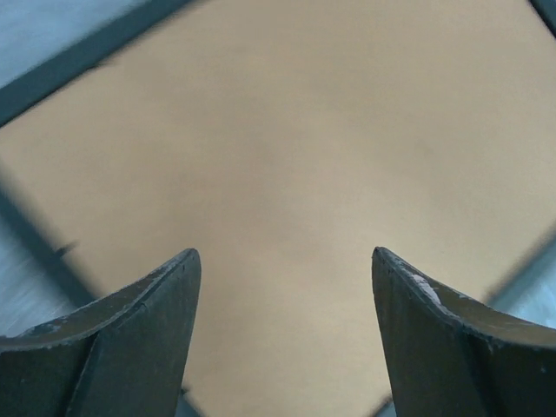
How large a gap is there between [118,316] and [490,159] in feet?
0.987

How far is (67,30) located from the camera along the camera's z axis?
274 mm

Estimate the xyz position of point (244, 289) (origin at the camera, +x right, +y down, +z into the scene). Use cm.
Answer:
(-2.3, 5.6, 25.8)

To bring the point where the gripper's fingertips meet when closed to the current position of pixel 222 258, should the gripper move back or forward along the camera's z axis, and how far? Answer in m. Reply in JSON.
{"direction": "forward", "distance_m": 0.108}

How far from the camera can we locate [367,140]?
28.0 centimetres

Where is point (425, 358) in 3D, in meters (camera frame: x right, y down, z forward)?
(0.036, 0.036, 0.090)

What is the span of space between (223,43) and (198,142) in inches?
2.93

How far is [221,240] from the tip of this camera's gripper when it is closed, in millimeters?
117

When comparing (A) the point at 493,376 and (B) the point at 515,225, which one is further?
(B) the point at 515,225

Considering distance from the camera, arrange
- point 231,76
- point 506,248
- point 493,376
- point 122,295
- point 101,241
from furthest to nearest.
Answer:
point 506,248
point 231,76
point 101,241
point 122,295
point 493,376

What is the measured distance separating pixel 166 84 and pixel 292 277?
0.160 metres

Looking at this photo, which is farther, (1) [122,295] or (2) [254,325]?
(2) [254,325]

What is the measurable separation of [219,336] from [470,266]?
0.641 feet

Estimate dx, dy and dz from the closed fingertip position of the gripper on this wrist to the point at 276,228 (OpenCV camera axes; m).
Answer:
(-0.004, -0.005, 0.115)

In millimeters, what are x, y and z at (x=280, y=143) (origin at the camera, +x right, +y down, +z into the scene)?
(2, -46, 270)

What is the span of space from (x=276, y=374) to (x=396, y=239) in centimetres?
13.0

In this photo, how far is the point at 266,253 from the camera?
0.262 metres

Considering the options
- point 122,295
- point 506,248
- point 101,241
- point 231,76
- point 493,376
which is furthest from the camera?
point 506,248

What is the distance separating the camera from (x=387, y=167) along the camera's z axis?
0.920 feet

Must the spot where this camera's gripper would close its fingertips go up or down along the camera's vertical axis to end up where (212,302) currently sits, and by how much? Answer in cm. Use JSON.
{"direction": "down", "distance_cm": 4.5}

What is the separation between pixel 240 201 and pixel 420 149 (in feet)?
0.473

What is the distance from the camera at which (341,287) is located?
10.58 inches

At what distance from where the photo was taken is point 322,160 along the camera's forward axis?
27.3 cm

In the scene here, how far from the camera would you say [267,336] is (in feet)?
0.850

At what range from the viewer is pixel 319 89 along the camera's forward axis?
277mm

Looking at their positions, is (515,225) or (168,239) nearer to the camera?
(168,239)

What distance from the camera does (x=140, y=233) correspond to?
25.1cm
